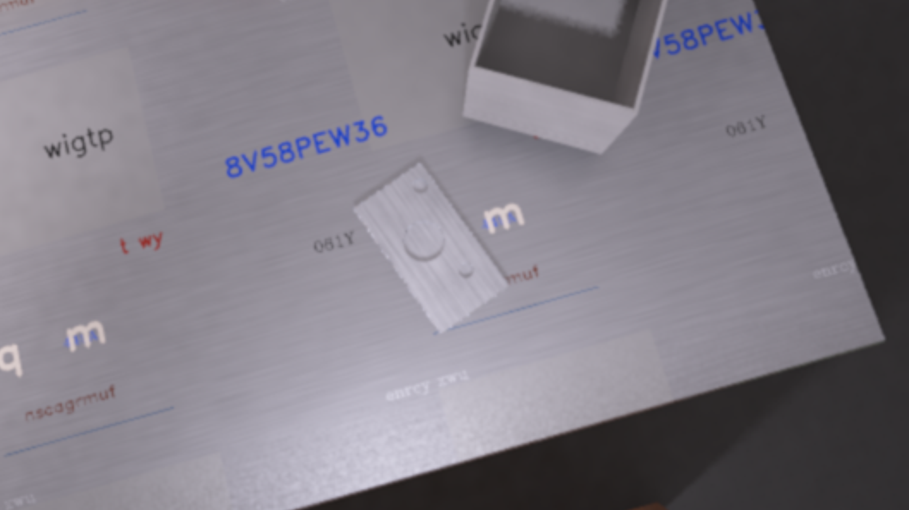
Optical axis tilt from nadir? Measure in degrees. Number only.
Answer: 9
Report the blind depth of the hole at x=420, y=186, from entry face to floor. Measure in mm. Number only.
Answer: 4
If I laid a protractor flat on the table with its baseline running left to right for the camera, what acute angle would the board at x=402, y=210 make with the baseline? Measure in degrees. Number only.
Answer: 55
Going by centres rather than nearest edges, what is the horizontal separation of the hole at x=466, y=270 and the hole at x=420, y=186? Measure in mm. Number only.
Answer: 77
